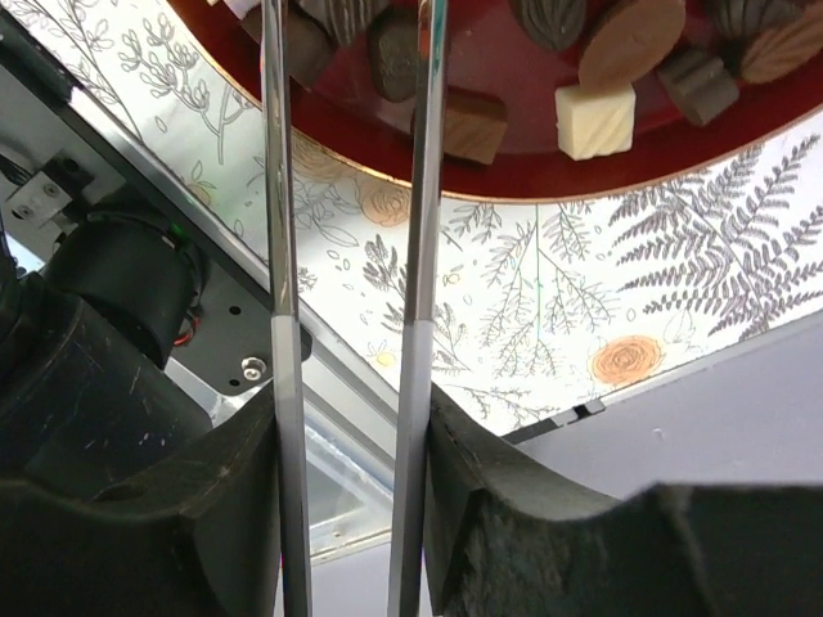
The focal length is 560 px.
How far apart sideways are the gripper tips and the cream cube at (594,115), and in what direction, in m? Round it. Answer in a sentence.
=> The side-to-side move that centers the gripper on the cream cube at (594,115) is 0.09 metres to the right.
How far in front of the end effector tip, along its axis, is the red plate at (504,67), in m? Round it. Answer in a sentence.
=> The approach depth from the fingertips to the red plate at (504,67) is about 0.13 metres.
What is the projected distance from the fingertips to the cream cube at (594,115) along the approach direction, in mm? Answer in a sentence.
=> Along where the gripper points, the separation between its tips and the cream cube at (594,115) is 111 millimetres.
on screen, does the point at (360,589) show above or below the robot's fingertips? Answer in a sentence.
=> The point at (360,589) appears below the robot's fingertips in the photo.
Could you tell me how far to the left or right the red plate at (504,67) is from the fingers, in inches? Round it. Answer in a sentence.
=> The horizontal offset in the image from the tool tip to the red plate at (504,67) is 2 inches to the right.
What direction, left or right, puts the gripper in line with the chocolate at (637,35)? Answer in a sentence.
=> The lateral correction needed for the chocolate at (637,35) is to the right.
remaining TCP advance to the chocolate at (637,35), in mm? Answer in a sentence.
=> Measured along the approach axis, the fingertips are short of the chocolate at (637,35) by 113 millimetres.
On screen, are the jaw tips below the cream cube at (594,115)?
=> Yes.
